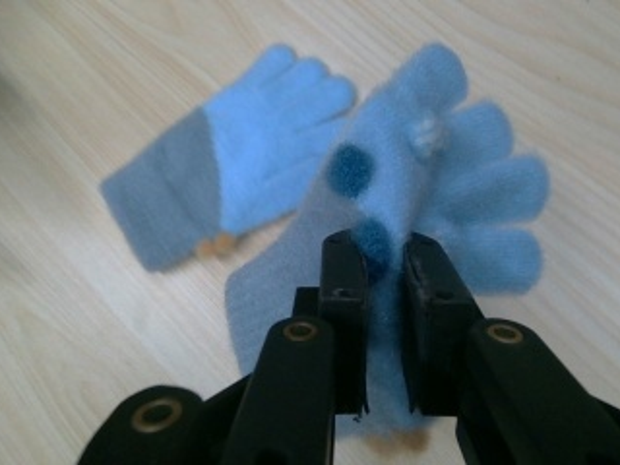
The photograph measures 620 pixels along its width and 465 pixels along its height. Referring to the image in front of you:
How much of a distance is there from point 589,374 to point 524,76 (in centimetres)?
14.8

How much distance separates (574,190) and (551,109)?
43 millimetres

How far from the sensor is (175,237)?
207mm

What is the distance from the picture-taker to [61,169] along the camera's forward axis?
241 mm

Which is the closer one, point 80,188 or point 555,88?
point 555,88

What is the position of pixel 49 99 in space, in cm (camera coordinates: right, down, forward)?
(-15.0, -7.7, 25.1)

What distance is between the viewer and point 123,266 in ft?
0.74

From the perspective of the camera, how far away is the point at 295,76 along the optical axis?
223 millimetres

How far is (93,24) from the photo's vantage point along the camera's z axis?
0.26 metres

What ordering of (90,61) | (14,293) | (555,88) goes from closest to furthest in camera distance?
(555,88) < (14,293) < (90,61)

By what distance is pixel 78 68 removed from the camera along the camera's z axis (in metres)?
0.25

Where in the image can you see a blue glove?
[429, 185]

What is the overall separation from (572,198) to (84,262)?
250 mm

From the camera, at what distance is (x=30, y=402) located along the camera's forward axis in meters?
0.22

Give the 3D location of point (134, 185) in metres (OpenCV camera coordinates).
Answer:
(-0.085, -0.023, 0.211)

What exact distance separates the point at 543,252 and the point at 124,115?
0.761 ft

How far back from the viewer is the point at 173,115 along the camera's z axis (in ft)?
0.78

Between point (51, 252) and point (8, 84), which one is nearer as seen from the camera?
point (51, 252)
